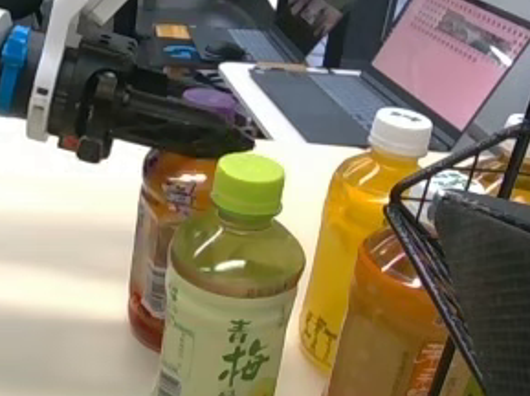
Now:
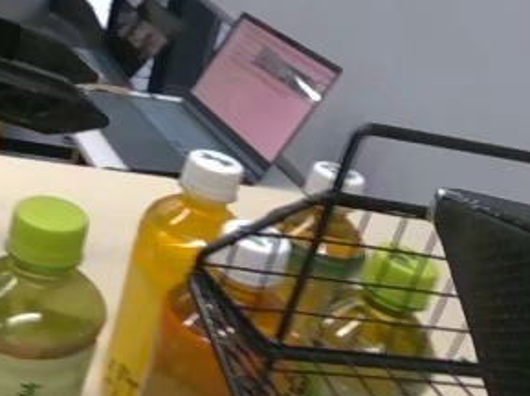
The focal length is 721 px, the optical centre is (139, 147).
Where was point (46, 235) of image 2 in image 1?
[248, 186]
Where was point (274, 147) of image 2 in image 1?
[464, 115]
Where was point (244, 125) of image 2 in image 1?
[431, 94]
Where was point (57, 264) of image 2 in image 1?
[260, 212]
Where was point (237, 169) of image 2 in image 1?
[427, 125]
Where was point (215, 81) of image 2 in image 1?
[396, 51]
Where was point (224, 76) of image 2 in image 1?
[406, 44]
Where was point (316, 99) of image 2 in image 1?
[509, 62]
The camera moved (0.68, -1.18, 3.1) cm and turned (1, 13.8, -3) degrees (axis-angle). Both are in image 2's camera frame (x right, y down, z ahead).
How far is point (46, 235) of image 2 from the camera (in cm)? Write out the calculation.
Match in image 1: (248, 186)
Lens distortion: small
With the camera's turn undone = (248, 186) rotated by (-1, -13.8, 3) degrees = (71, 199)
Disparity in y = 199 - 235 = -36 px
Pixels from centre = 199 - 147 = 52 px
Depth = (focal length * move down - pixels from centre * move ahead) / disparity = (721 * (-1.18) - 52 * 3.1) / (-36) = (-850.78 - 161.2) / (-36) = -1011.98 / (-36) = 28.1 cm
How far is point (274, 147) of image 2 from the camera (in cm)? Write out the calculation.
Match in image 1: (464, 115)
Lens distortion: small
With the camera's turn undone = (464, 115) rotated by (-1, -13.8, 3) degrees = (273, 141)
Disparity in y = 141 - 147 = -6 px, too small to triangulate
Estimated depth ≈ 111.0 cm
